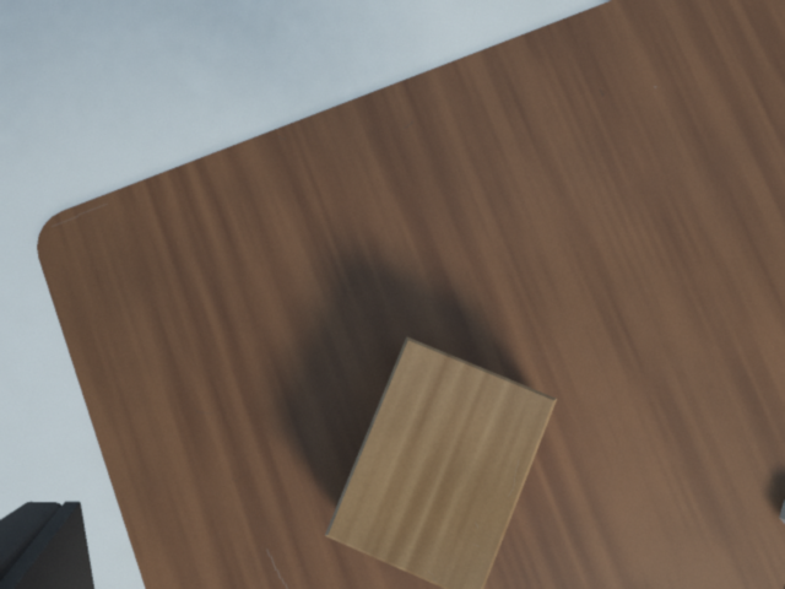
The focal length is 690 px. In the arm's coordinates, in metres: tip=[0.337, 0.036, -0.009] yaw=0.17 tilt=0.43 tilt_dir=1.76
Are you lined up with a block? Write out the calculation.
Block: pixel (440, 468)
Going straight down, the gripper lands at: (426, 474)
Gap right in the picture ≈ 0.003 m
Gap up in the picture ≈ 0.002 m
Picture right, in the arm's axes = (cos(yaw), sin(yaw)) = (cos(0.17), sin(0.17)) = (0.986, 0.169)
Picture up, in the arm's axes = (-sin(yaw), cos(yaw)) = (-0.169, 0.986)
Move = gap right · picture right + gap up · picture up = 0.003 · (0.986, 0.169) + 0.002 · (-0.169, 0.986) = (0.003, 0.002) m
New position = tip + move = (0.337, 0.036) + (0.003, 0.002) = (0.340, 0.038) m
Distance to move = √(0.003² + 0.002²) = 0.004 m
Lined up (within 0.02 m)? 0.004 < 0.02, so yes
